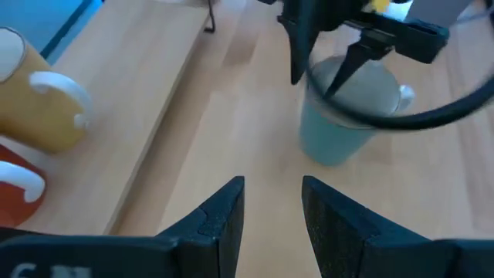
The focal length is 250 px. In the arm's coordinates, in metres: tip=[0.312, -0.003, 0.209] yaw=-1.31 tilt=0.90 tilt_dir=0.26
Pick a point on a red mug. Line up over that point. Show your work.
Red mug: pixel (16, 189)
Where the gripper would land: (258, 255)
Error right in the picture ≈ -0.245 m
Error up in the picture ≈ 0.049 m
Picture right, in the arm's axes = (cos(yaw), sin(yaw)) = (cos(-1.31), sin(-1.31)) = (0.258, -0.966)
Picture up, in the arm's axes = (-sin(yaw), cos(yaw)) = (0.966, 0.258)
Move = error right · picture right + error up · picture up = -0.245 · (0.258, -0.966) + 0.049 · (0.966, 0.258) = (-0.016, 0.249) m
Target = tip + move = (0.312, -0.003) + (-0.016, 0.249) = (0.296, 0.246) m
Distance to move = √((-0.016)² + 0.249²) = 0.250 m
Lined up to begin with (within 0.02 m)? 0.250 ≥ 0.02, so no
